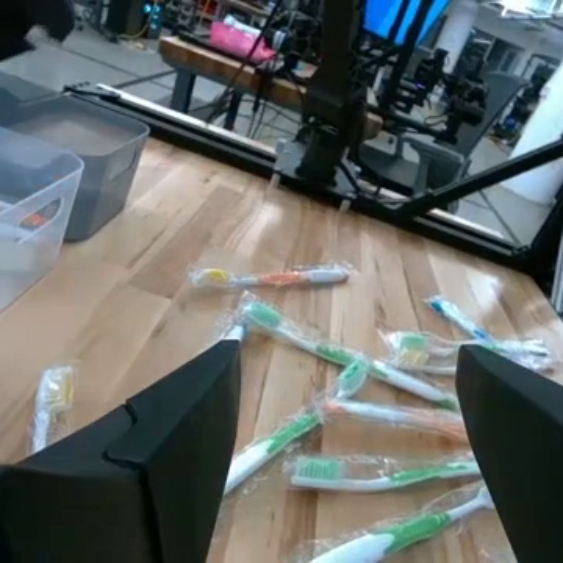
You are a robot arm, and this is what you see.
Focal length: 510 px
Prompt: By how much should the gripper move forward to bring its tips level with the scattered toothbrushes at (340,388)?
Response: Around 0.221 m to go.

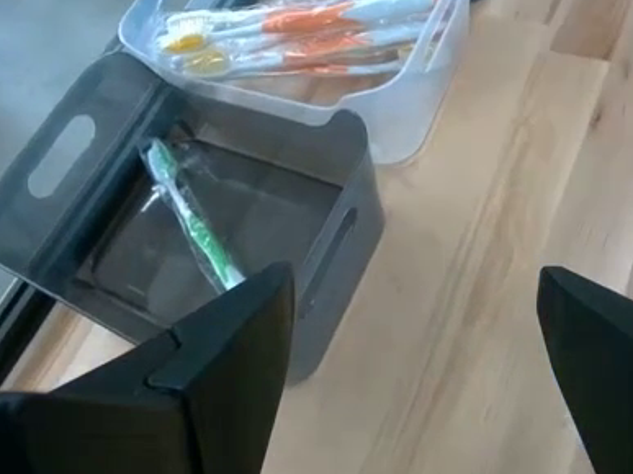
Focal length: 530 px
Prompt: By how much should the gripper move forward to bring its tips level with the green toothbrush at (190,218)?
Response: Around 0.212 m to go.

